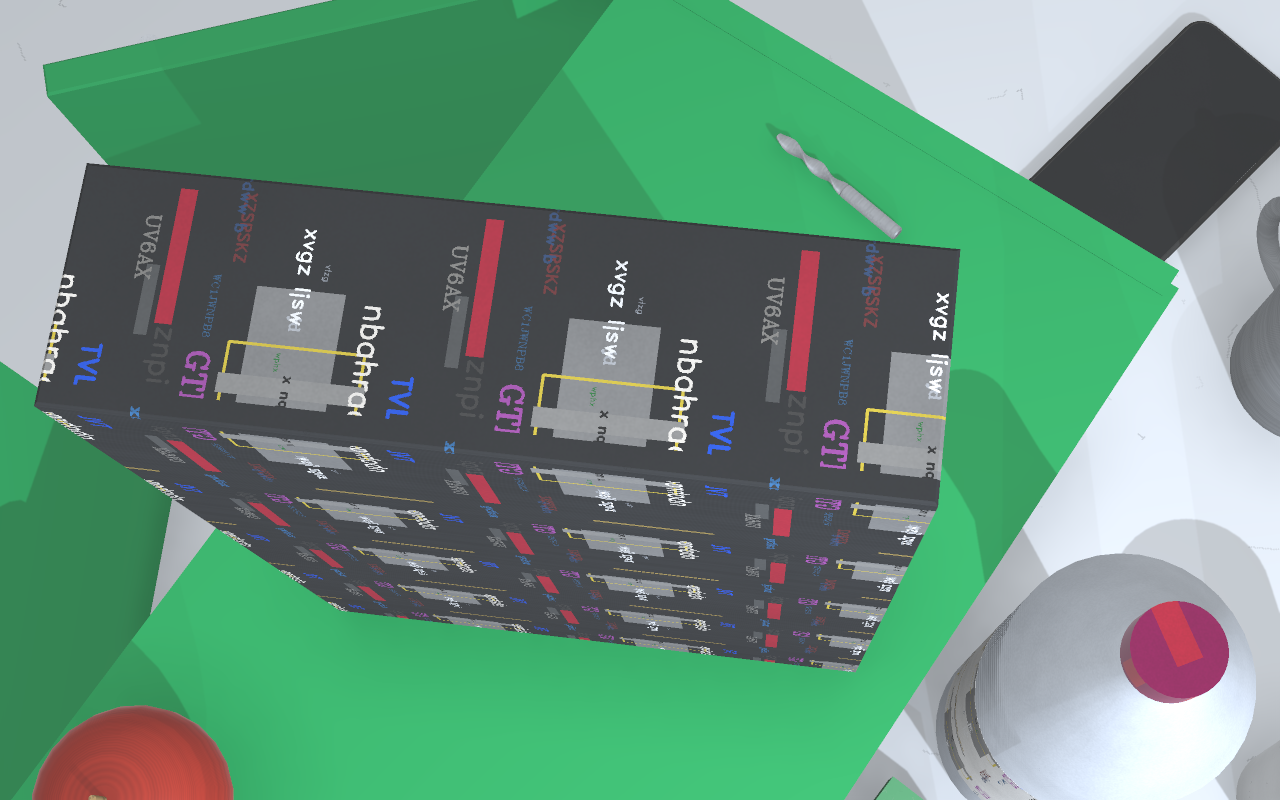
Depth reading at the bottle at (1101, 689) (centimeters)? Leave out the unit.
Answer:
59.0
Depth reading at the box at (518, 405) (centimeters)? Leave out the unit.
Answer:
36.9
Depth reading at the phone at (1171, 141) (centimeters)? Leave out the unit.
Answer:
92.2
Depth reading at point (561, 183) (centimeters)? Leave out the unit.
Answer:
69.5
Depth reading at point (1143, 496) (centimeters)? Leave out the unit.
Answer:
88.4
Depth reading at point (114, 589) (centimeters)? Leave out the unit.
Answer:
84.3
what is distance of point (87, 797) to the camera
Report lengths in centimeters. Leave out the unit.
Answer:
58.4
Hey, which is nearer the camera, point (692, 81) or point (570, 567)?
Answer:
point (570, 567)
